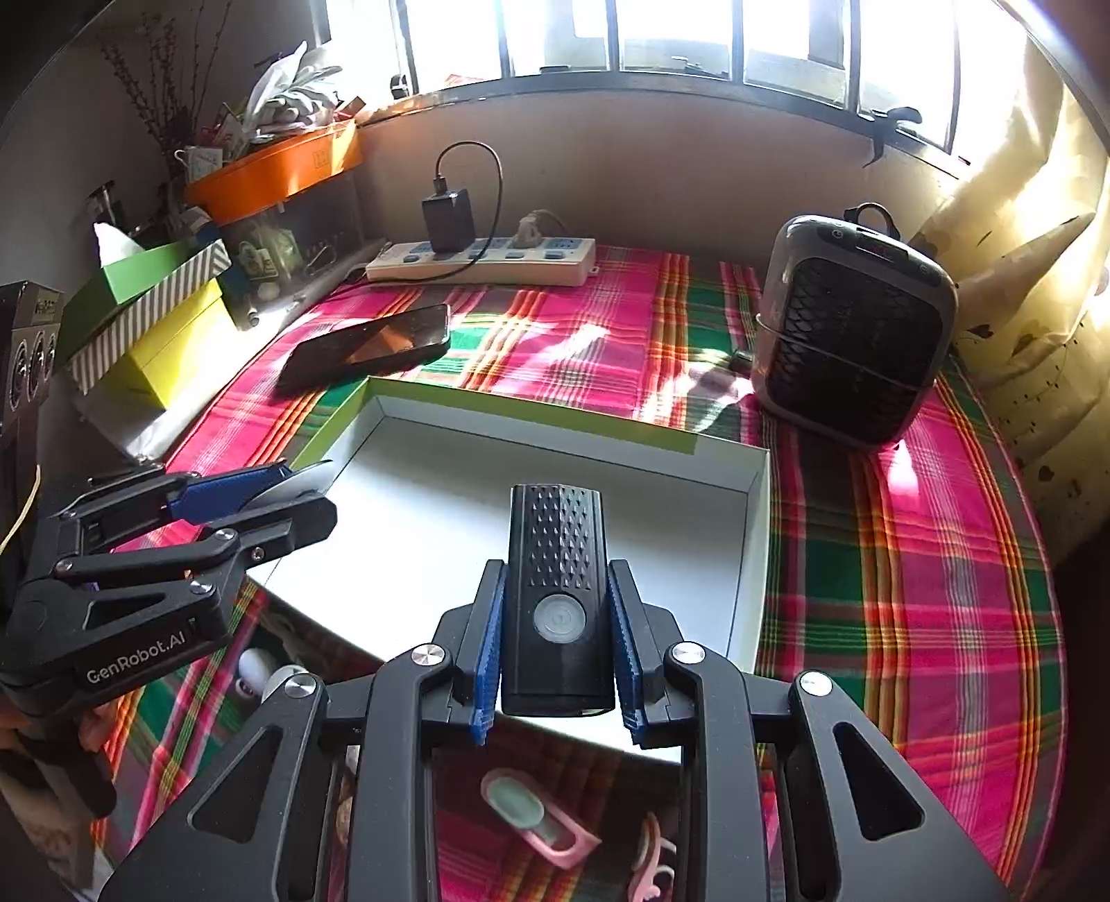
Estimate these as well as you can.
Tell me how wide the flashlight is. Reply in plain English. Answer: Somewhere near 2.6 cm.
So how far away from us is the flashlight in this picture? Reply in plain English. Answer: Estimated at 10.4 cm.
